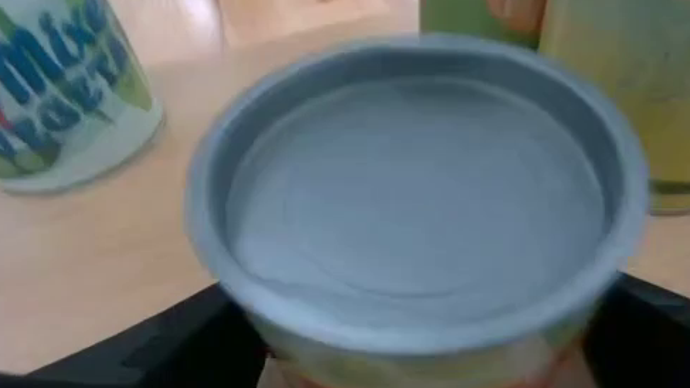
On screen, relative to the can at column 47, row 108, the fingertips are lower.
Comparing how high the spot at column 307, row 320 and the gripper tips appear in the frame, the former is lower.
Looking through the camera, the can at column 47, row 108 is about 133 millimetres away.
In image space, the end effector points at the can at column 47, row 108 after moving up.
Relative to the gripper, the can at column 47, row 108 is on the left.
